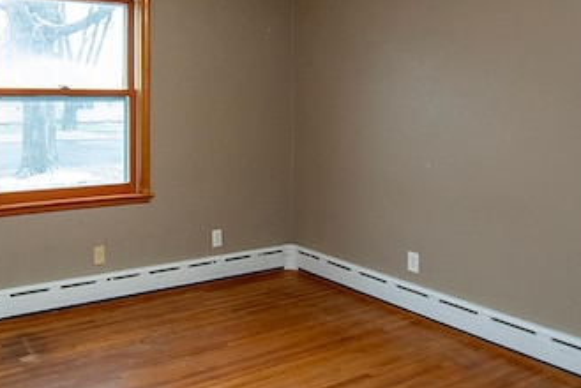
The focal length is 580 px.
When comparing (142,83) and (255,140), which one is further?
(255,140)

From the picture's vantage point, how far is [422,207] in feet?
12.8

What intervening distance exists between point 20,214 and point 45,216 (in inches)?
6.3

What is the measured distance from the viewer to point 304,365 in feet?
10.3

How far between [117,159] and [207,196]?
75cm

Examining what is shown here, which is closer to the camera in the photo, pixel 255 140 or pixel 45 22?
pixel 45 22

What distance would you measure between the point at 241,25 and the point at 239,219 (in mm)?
1499

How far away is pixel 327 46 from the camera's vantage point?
14.4 feet

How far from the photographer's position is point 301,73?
4.62m

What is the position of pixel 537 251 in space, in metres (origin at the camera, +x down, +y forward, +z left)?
(0.28, 3.38, -1.27)

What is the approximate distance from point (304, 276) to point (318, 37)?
1.86 metres

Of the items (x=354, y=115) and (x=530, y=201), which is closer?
(x=530, y=201)

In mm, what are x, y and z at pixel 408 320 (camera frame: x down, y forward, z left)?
(772, 3893, -706)

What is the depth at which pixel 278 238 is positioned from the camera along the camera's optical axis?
478cm

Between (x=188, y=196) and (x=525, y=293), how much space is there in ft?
7.14

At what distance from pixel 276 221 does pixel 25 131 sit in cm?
212

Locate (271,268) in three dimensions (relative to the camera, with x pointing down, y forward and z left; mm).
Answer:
(593, 4754, 177)

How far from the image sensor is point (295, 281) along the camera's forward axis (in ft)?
14.9

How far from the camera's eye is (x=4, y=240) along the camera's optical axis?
11.0 feet

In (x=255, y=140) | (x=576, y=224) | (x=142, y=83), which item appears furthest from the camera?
(x=255, y=140)

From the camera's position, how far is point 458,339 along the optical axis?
364 centimetres

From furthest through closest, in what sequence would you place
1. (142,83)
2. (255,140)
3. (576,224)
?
(255,140), (142,83), (576,224)

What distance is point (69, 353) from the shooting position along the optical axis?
9.99 feet
